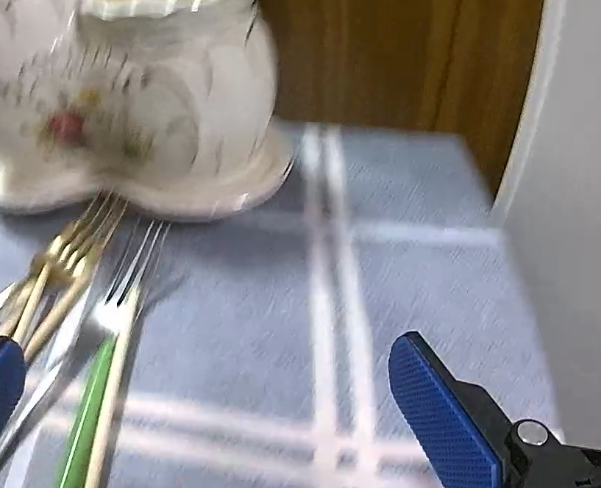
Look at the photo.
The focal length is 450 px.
**Question:** point (105, 31) or point (56, 487) nearer to camera
**Answer:** Point (56, 487)

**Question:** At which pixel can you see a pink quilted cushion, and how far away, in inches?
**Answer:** Not in view

**Question:** Can you measure the cream ceramic two-pot utensil holder near (121, 80) to point (229, 336)?
**Answer:** Approx. 4.6 inches

**Question:** Where in the image do you see a green handle, and how far from the camera (in inches)?
**Answer:** (69, 462), 5.4 inches

